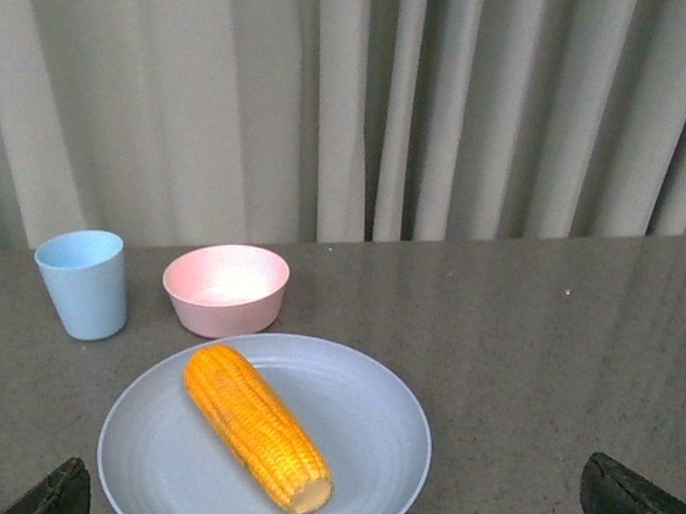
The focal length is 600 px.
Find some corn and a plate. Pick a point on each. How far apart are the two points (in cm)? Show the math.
Corn: pixel (229, 390), depth ≈ 41.0 cm
Plate: pixel (175, 484), depth ≈ 39.7 cm
Offset across the image ≈ 7.1 cm
Depth offset = 41.0 - 39.7 = 1.3 cm
Distance = √(offset across the image² + depth offset²) = √(7.1² + 1.3²) = 7.2 cm
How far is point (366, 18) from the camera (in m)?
0.575
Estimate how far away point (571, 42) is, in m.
0.624
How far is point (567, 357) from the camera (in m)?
0.522
